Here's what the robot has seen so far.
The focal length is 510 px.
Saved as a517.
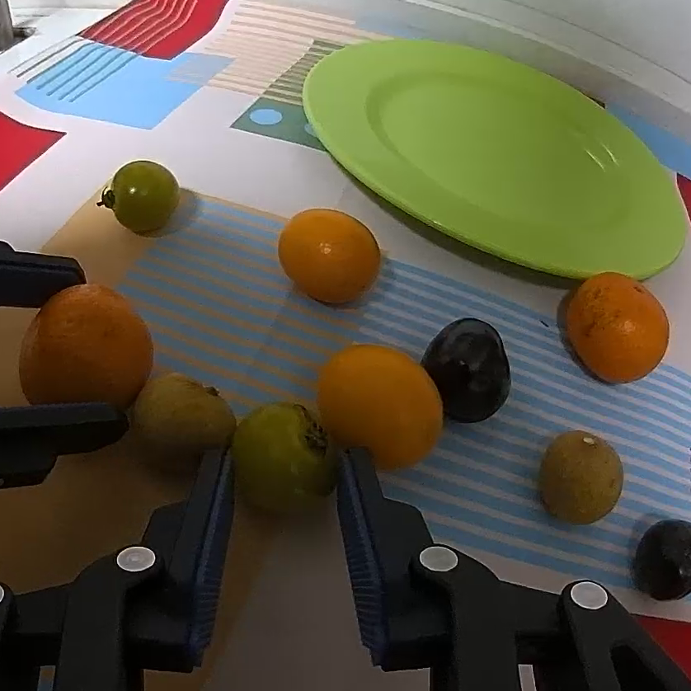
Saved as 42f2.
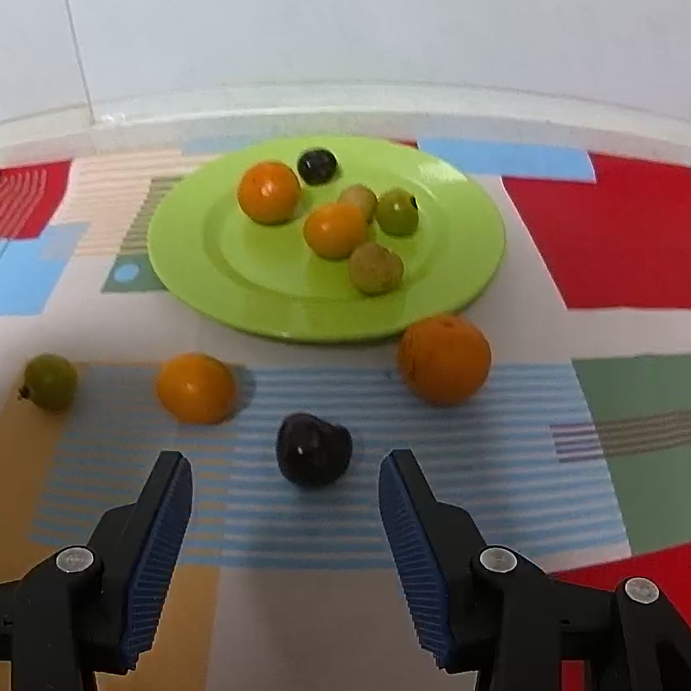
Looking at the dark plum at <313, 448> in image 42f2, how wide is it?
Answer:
Around 0.03m
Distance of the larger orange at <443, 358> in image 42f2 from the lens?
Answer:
Around 0.20m
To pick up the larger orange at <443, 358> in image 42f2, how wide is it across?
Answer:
Around 0.04m
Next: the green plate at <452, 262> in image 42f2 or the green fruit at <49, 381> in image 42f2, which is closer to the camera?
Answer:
The green fruit
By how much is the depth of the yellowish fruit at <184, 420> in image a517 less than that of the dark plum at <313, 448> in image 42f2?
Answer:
0.06m
